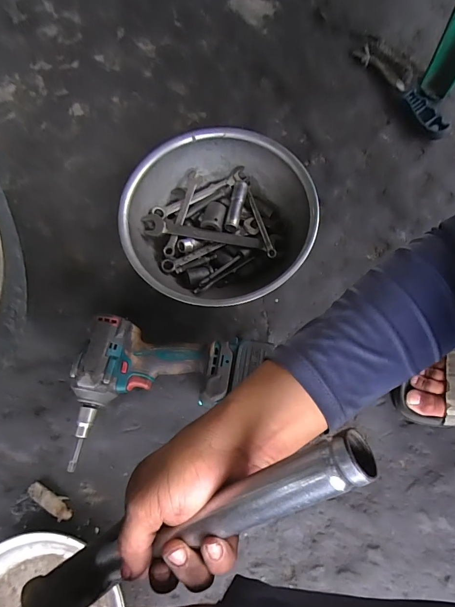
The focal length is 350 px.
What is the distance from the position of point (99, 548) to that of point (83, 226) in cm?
48.0

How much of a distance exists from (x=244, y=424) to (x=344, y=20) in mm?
855

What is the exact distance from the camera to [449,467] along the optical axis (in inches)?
17.41

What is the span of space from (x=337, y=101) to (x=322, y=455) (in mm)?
691

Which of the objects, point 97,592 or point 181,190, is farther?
point 181,190

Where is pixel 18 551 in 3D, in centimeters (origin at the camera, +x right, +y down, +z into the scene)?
(-26.0, 31.1, 40.9)

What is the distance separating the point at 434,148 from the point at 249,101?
13.12 inches

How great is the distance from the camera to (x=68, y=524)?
0.43 m

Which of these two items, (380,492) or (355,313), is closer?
(355,313)

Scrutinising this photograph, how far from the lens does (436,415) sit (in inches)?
17.62

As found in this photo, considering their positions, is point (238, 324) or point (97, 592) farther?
point (238, 324)

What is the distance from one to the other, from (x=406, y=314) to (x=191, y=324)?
0.34 m

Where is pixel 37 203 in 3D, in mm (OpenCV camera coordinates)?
(-305, -155, 614)

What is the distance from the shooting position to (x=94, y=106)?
0.69 metres

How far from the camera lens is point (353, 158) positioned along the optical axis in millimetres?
642

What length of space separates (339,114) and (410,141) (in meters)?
0.14

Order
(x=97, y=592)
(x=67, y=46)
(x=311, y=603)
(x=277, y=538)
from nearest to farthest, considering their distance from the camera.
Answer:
1. (x=311, y=603)
2. (x=97, y=592)
3. (x=277, y=538)
4. (x=67, y=46)

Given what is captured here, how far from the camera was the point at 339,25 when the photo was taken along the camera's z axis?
756 millimetres

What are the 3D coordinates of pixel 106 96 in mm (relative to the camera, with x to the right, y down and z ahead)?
(-213, -360, 697)

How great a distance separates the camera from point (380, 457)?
1.488ft

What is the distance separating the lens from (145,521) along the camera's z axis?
0.608ft

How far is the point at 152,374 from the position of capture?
17.95 inches

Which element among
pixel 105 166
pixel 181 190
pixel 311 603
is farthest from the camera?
pixel 105 166
